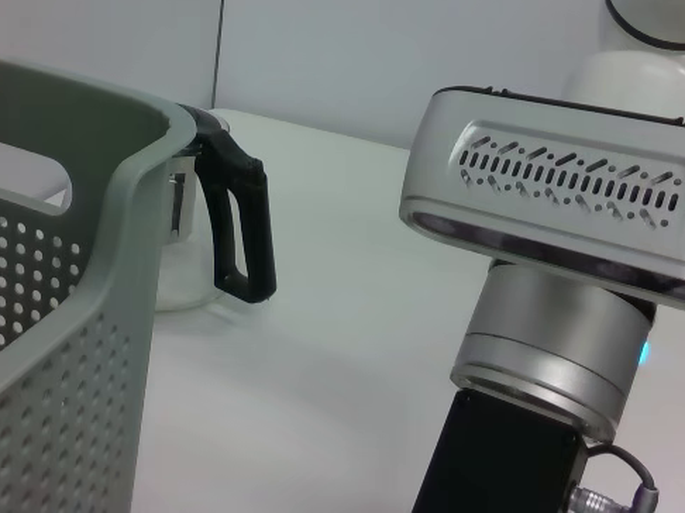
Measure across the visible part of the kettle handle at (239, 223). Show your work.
Physical span ≈ 11.0 cm
Opposite edges: (223, 128), (253, 302)
Span in the image = sqrt((253 - 223)^2 + (302 - 128)^2) = 177 px
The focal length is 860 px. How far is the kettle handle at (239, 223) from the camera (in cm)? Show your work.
Distance from the camera = focal length * physical span / span in the image = 860 * 11.0 / 177 = 53.4 cm
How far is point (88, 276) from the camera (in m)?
0.27
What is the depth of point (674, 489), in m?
0.45
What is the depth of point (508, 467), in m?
0.27
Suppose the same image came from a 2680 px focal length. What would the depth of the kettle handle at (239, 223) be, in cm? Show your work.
Distance from the camera = focal length * physical span / span in the image = 2680 * 11.0 / 177 = 166.6 cm
